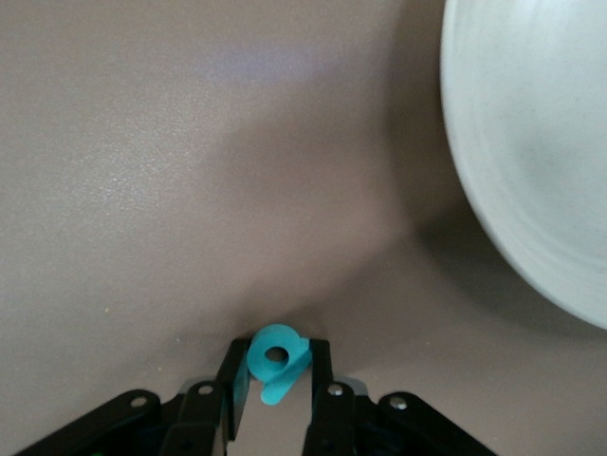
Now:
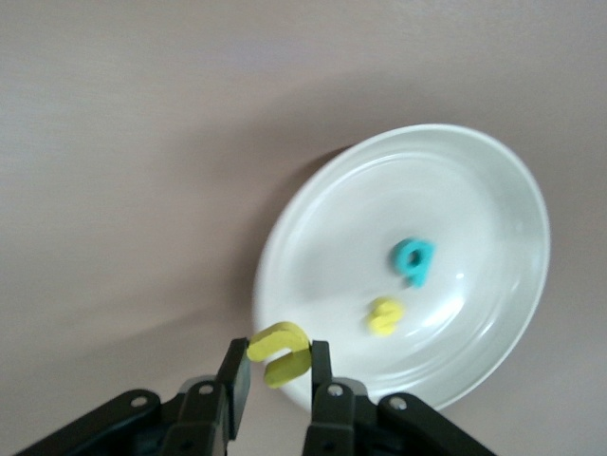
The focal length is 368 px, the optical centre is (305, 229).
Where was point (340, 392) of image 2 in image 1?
on the gripper
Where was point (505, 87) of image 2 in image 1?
out of view
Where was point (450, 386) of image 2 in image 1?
out of view
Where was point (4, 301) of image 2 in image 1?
[87, 214]
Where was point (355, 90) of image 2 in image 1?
out of view
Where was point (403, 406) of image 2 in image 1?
on the gripper
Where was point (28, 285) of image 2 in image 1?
[109, 186]
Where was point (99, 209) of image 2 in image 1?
[170, 50]
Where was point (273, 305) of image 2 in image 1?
[466, 136]
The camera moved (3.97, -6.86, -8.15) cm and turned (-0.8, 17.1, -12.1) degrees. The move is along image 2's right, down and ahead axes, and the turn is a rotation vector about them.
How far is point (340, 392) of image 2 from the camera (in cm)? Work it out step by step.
In image 1: it moves with the camera, so can't triangulate
Depth by eye ≈ 11.6 cm
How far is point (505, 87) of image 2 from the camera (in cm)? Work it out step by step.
In image 1: out of view, so can't triangulate
Depth by eye ≈ 23.4 cm
